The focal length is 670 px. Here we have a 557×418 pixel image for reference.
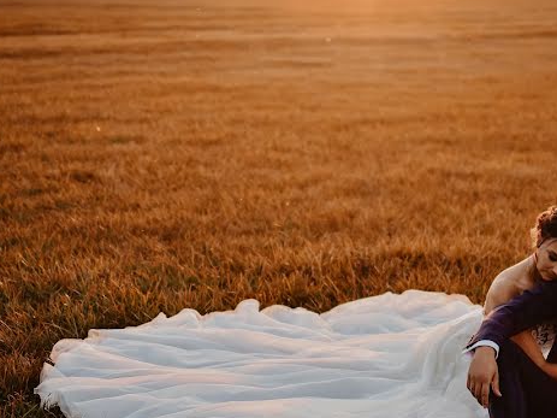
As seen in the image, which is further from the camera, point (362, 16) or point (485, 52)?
point (362, 16)

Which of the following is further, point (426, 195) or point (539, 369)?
point (426, 195)

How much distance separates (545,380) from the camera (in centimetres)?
347

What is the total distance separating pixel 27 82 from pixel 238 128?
8.84 metres

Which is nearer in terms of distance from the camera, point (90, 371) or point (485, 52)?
point (90, 371)

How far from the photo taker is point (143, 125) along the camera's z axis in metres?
13.8

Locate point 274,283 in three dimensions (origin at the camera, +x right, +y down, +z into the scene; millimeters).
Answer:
(-24, 665, 5977)

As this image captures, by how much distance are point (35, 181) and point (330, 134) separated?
5.61m

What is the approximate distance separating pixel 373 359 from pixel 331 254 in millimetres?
2022

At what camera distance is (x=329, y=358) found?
14.9 ft

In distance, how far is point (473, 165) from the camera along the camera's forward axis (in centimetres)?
1028

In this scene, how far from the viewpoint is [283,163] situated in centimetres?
1071

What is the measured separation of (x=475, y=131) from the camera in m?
13.0

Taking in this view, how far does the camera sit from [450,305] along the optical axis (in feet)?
17.2

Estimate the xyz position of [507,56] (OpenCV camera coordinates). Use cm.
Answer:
(956, -640, 2723)

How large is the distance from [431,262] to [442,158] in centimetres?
473

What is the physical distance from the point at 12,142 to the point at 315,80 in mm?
11275

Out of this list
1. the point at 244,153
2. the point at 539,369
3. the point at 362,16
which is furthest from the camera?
the point at 362,16

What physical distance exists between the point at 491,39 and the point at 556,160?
25.7 meters

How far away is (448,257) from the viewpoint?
6.40 metres

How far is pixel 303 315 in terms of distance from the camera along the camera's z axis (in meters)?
5.28

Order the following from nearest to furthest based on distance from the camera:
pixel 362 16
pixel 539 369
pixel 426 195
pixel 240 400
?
pixel 539 369, pixel 240 400, pixel 426 195, pixel 362 16

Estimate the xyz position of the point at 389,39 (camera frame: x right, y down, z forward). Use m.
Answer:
(5.72, -8.73, 34.14)
